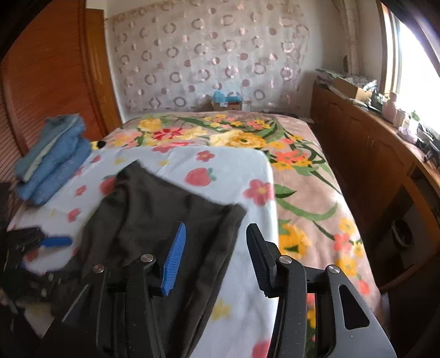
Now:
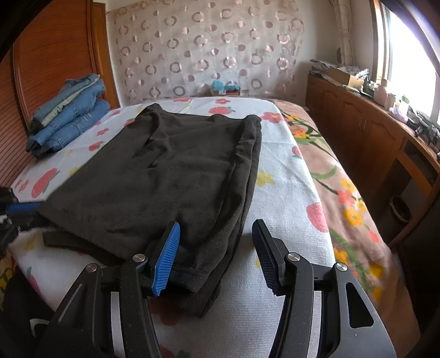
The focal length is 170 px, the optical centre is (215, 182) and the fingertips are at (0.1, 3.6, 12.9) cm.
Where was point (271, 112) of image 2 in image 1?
[260, 180]
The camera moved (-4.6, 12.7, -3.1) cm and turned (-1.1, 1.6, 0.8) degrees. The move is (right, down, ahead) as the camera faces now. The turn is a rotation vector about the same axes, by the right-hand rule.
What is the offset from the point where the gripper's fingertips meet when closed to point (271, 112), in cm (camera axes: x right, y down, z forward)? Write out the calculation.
Same point in image 1: (260, 180)
Lens distortion: too large to triangulate
Depth ≈ 29.9 cm
Right of the camera ≈ 11.0 cm
Down from the camera ≈ -13.7 cm
From the fingertips = (right, down, depth) - fingertips = (11.0, -13.7, 29.9) - (0.1, 3.6, 12.9) = (10.9, -17.3, 17.0) cm
Between the fingers? no
